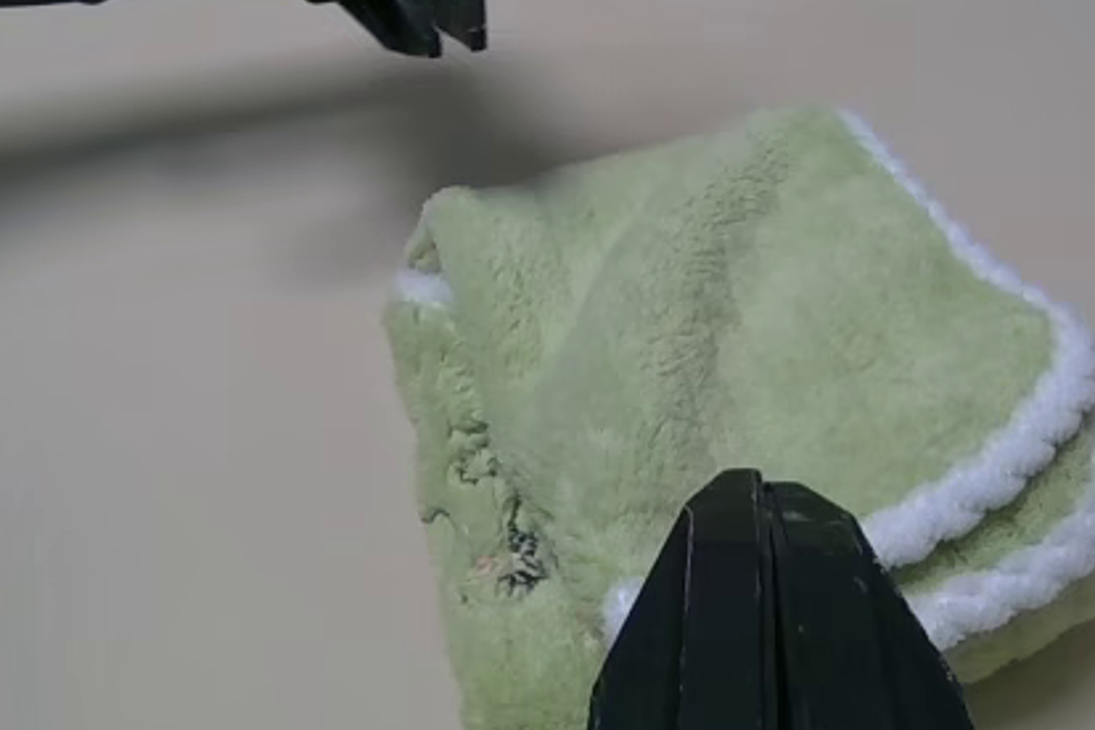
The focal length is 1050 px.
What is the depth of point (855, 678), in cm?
8.7
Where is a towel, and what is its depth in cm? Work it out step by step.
Position in the image: (636, 324)
Edge pixels: (426, 523), (1078, 320)
Span in the image = √((1078 − 426)² + (523 − 320)²) = 683 px
Physical span ≈ 13.7 cm
Depth = focal length × physical span ÷ span in the image = 1050 × 13.7 ÷ 683 = 21.1 cm
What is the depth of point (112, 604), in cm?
21.5
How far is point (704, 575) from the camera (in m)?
0.10
